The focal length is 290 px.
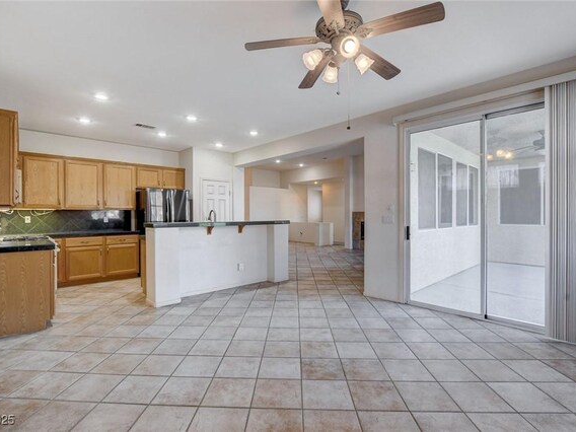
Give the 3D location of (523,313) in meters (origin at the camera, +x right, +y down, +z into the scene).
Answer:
(2.81, 1.17, 3.50)

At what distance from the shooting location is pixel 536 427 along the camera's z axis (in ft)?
5.60

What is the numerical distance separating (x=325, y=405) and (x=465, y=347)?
1.67 meters

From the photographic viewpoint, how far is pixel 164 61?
2.81 meters

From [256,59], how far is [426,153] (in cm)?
296

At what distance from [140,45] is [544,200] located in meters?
4.37

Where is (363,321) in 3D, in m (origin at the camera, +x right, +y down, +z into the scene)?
(0.87, 1.22, 3.35)

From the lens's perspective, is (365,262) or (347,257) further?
(347,257)

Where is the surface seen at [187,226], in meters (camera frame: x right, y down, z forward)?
(-1.47, 0.16, 4.17)

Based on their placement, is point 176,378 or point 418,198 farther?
point 418,198

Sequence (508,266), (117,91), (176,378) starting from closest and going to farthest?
(176,378)
(117,91)
(508,266)

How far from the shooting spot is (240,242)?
4925mm

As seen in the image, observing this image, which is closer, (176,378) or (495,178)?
(176,378)

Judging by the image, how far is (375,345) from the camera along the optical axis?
275 cm

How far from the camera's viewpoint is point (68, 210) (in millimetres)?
5433

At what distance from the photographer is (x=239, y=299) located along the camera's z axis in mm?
4169

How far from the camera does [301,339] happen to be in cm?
287

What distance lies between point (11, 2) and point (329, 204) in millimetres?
10933

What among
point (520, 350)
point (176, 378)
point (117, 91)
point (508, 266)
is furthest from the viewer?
point (508, 266)

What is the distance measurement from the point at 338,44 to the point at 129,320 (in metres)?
3.53

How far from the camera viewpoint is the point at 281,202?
464 inches

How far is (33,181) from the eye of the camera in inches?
193

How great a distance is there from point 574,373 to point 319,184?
10.2 m
